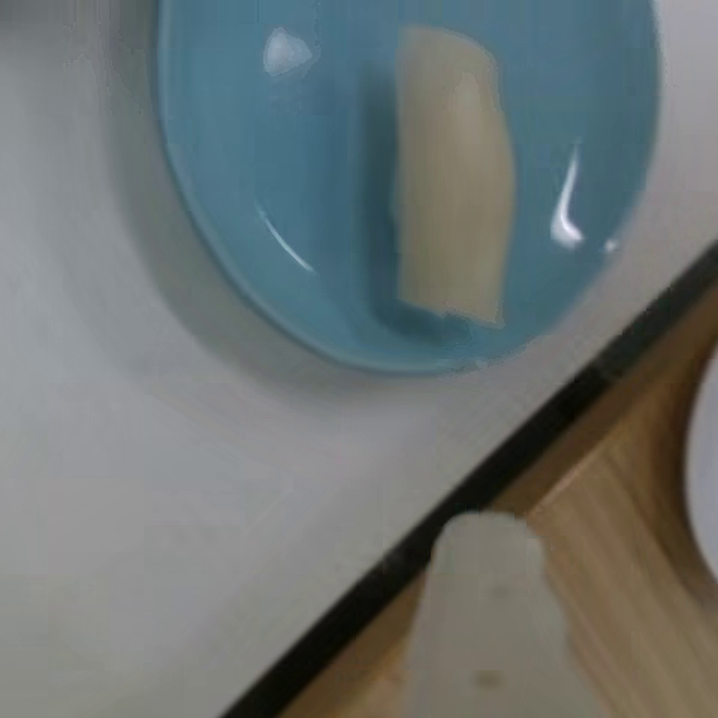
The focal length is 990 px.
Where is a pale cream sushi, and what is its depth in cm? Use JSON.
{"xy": [450, 172], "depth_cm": 34.1}
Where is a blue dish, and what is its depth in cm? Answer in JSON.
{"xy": [255, 135], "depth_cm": 34.6}
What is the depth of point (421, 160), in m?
0.343
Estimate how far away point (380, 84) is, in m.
0.357
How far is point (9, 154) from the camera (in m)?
0.318
